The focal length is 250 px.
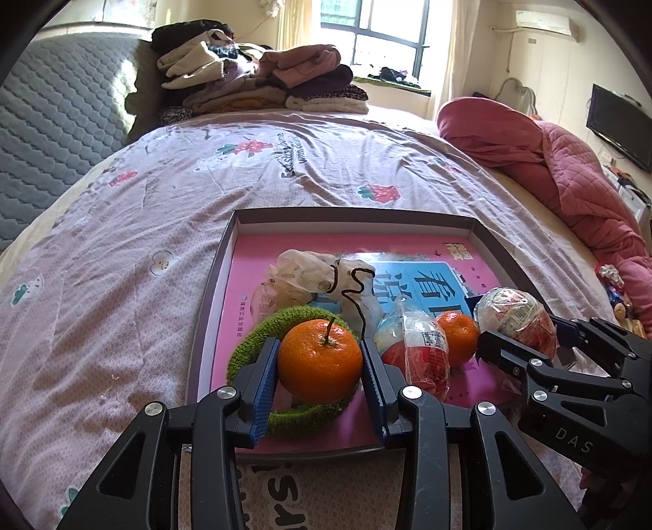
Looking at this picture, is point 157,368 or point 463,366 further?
point 463,366

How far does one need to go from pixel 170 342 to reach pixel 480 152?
88.7 cm

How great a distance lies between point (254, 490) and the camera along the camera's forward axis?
0.331 feet

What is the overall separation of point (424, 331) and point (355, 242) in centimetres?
16.0

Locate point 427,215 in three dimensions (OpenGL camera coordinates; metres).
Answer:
(0.126, 0.077, -0.276)

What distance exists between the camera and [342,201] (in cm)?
32.8

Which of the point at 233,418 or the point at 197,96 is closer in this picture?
the point at 233,418

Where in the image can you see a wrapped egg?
(415, 351)

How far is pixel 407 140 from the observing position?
22.80 inches

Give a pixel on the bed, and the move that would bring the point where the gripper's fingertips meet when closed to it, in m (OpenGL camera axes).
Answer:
(122, 285), offset (-0.188, 0.029, -0.052)

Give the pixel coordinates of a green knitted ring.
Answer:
(252,338)

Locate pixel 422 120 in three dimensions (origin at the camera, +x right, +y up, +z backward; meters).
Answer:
(0.534, 0.844, -1.067)

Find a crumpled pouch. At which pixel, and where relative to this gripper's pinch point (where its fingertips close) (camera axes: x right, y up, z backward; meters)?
(318,277), offset (-0.002, 0.036, -0.030)

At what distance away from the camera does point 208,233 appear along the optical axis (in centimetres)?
25.1

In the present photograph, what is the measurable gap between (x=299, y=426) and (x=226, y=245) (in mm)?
167

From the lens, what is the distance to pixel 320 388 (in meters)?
0.093

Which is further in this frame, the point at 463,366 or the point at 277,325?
the point at 463,366

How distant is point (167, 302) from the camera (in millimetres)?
184

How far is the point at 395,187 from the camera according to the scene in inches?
15.01

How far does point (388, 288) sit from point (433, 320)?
9.3 centimetres

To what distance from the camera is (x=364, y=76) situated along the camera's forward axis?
6.752 feet
